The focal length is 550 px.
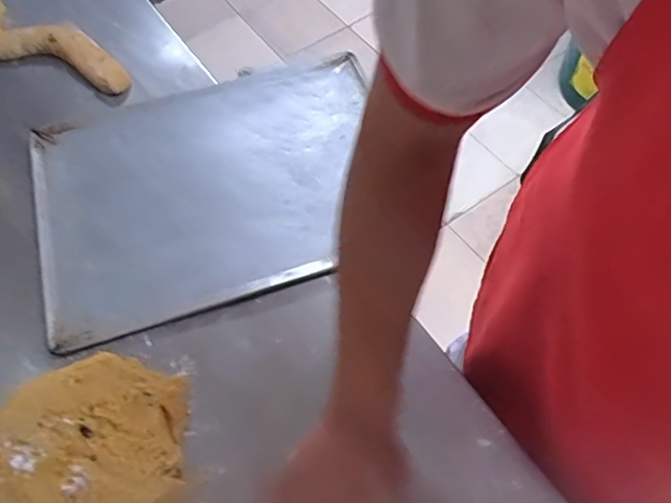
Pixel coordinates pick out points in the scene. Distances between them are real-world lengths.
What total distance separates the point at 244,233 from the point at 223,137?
0.15 meters

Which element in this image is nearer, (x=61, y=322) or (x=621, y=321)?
(x=621, y=321)

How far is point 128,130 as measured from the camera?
747 millimetres

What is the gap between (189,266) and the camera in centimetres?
64.0

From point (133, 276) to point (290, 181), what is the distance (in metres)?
0.22

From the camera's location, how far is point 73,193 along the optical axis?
27.53 inches

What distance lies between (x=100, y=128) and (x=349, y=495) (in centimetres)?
58.2

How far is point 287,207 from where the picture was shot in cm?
67.5

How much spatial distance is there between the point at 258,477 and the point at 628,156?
425mm

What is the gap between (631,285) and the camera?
31.5 cm

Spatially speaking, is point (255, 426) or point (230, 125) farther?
point (230, 125)

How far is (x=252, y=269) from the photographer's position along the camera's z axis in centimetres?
62.6

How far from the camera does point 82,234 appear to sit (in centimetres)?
66.3

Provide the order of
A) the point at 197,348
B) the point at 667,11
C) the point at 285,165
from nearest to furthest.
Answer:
the point at 667,11 → the point at 197,348 → the point at 285,165

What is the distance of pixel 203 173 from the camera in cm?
70.4

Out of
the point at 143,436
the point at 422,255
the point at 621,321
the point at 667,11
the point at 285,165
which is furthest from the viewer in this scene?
the point at 285,165

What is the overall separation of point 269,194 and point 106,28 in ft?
1.90

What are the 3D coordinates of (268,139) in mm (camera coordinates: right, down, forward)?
(-88, -147, 724)

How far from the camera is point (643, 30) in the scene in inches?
9.23

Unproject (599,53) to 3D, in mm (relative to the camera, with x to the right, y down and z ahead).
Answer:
(134, -100, 279)

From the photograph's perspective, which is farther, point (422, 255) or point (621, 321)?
point (422, 255)

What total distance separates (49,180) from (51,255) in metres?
0.11

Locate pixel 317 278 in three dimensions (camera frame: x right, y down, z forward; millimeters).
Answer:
(-21, 30, 627)
